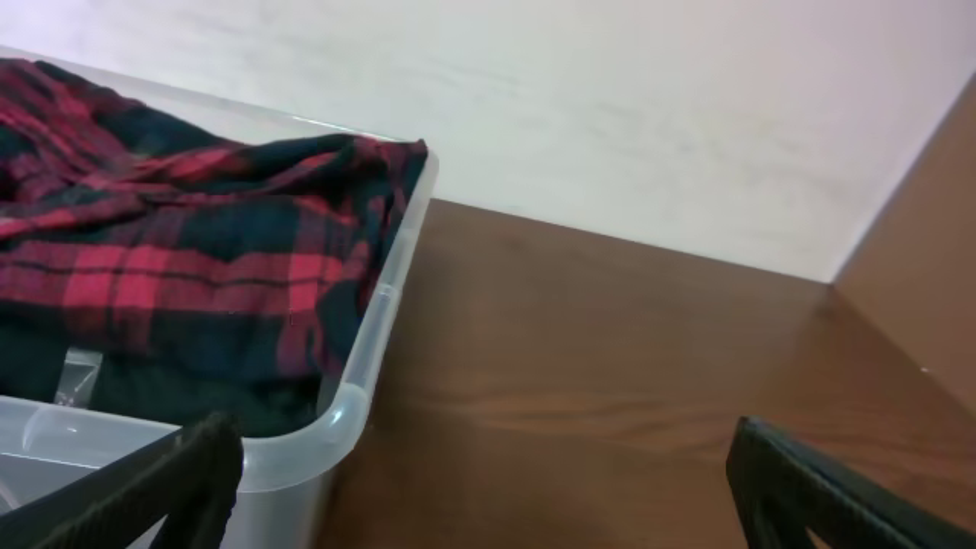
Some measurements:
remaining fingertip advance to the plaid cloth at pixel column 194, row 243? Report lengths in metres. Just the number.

0.122

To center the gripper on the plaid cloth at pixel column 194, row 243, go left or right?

left

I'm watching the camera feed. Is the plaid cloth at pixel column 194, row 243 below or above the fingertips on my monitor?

above

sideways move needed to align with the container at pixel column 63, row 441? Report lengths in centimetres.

left 10.2

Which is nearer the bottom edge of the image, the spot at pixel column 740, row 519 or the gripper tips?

the spot at pixel column 740, row 519

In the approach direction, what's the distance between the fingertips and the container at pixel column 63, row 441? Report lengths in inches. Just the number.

0.7

